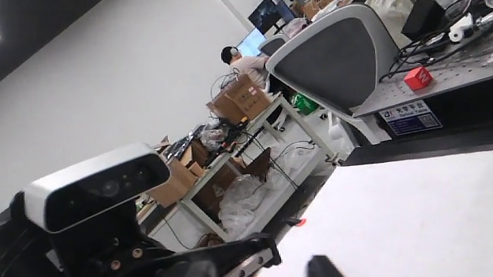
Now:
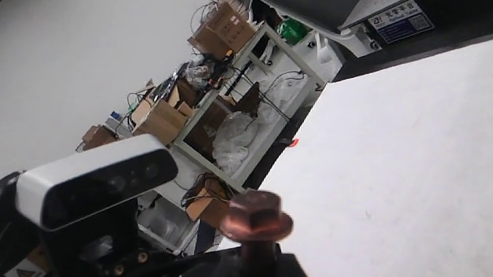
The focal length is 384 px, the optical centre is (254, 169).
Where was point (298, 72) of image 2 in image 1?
[308, 141]
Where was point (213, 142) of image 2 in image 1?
[219, 203]
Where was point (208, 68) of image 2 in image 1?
[222, 131]
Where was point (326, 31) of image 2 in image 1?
[338, 112]
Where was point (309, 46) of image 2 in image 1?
[321, 118]
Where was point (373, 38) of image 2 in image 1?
[383, 128]
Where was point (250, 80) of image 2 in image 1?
[261, 145]
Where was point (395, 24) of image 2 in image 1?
[405, 119]
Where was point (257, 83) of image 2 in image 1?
[269, 149]
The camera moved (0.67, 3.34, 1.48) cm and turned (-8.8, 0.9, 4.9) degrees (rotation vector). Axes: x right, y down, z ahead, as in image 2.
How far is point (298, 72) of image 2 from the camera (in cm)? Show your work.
In image 1: (308, 141)
Lens distortion: small
Without the rotation = (308, 141) rotated by (8.8, -0.9, -4.9) degrees = (298, 76)
Shift in y = 76 − 72 = 4 px, too small to triangulate
Depth ≈ 256.8 cm
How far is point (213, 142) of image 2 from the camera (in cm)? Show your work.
In image 1: (219, 203)
Lens distortion: small
Without the rotation = (219, 203) rotated by (8.8, -0.9, -4.9) degrees = (214, 147)
Shift in y = 147 − 142 = 5 px, too small to triangulate
Depth ≈ 260.5 cm
